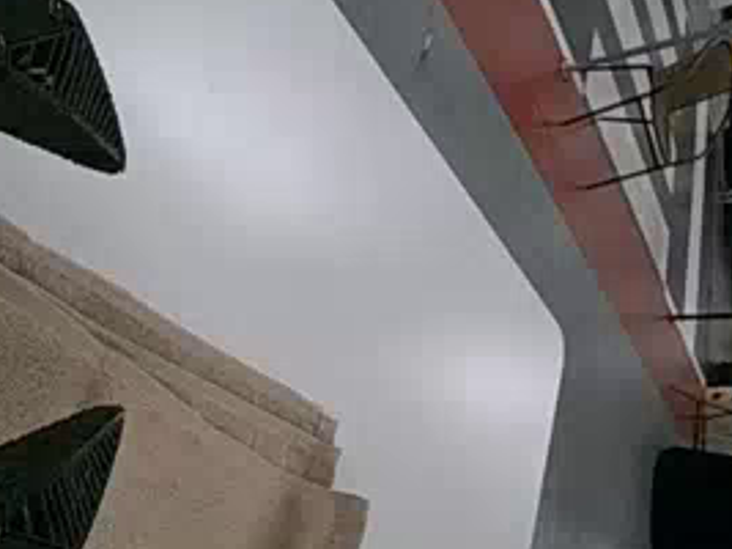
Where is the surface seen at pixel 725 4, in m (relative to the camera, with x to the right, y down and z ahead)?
(3.648, -2.747, 6.177)

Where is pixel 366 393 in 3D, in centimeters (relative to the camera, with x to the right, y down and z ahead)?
(0.0, 8.8, 43.5)

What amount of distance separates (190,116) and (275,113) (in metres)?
0.065

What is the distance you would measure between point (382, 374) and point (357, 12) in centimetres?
161.1

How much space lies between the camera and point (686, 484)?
4028 millimetres

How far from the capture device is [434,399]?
1.665ft

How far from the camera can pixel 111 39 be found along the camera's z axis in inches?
11.31

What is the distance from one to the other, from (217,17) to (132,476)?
251mm

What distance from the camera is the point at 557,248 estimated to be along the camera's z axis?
3080 mm

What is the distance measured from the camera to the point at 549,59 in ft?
10.278

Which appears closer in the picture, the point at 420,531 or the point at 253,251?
the point at 253,251

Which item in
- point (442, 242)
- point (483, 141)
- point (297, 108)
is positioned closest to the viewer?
point (297, 108)

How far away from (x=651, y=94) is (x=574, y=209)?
0.677 meters

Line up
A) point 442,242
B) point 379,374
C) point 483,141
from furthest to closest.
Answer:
point 483,141 > point 442,242 > point 379,374

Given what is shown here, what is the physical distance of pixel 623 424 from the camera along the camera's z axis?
3847 mm

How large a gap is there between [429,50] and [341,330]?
1930 millimetres

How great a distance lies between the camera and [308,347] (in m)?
0.390

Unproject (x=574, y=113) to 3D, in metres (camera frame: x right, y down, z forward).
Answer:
(1.162, -0.896, 3.374)

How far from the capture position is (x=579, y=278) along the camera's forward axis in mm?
3339

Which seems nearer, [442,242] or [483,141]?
[442,242]

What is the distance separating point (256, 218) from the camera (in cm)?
35.8

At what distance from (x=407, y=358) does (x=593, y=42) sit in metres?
3.805

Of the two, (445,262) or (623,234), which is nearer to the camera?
(445,262)
